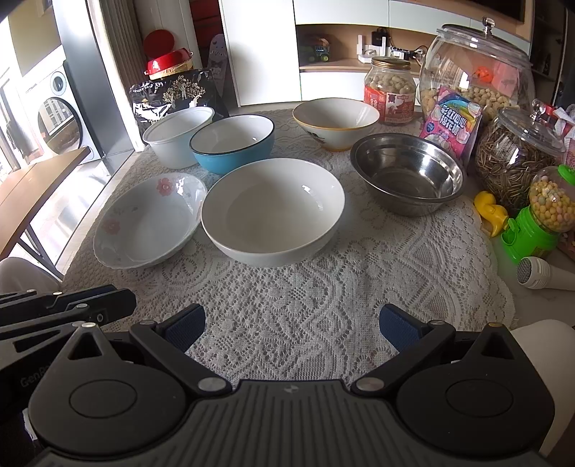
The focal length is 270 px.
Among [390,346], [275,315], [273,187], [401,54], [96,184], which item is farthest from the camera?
[401,54]

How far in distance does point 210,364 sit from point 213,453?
23.4 cm

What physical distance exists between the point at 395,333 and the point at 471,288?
0.709 feet

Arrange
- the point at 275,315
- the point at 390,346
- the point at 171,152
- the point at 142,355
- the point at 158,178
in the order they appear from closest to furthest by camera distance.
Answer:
the point at 142,355
the point at 390,346
the point at 275,315
the point at 158,178
the point at 171,152

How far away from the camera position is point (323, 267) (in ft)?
1.016

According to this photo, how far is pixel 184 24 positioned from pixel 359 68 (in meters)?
1.189

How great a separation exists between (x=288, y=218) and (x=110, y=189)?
1.399 metres

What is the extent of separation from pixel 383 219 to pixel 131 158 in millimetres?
1685

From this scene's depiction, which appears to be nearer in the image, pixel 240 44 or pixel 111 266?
pixel 111 266

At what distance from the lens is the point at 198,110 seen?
0.493 meters

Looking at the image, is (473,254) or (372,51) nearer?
(473,254)

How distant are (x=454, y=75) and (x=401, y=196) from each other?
37.0 cm

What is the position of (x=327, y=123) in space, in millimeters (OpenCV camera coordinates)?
(72, -234, 491)

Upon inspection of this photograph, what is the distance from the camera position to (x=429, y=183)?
0.379 m

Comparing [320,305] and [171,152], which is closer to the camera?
[320,305]

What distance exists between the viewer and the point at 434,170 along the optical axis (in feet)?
1.211

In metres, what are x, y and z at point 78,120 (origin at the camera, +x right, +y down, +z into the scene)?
(-1.488, -0.849, 1.282)

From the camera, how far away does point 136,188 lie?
1.289 feet

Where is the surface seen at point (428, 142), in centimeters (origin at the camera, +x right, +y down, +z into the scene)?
(22.2, -16.0, 37.0)

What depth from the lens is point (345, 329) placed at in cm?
25.6

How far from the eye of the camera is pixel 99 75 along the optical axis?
106.2cm

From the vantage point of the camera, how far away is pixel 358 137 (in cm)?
41.8

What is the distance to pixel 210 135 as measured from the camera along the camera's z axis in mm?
436
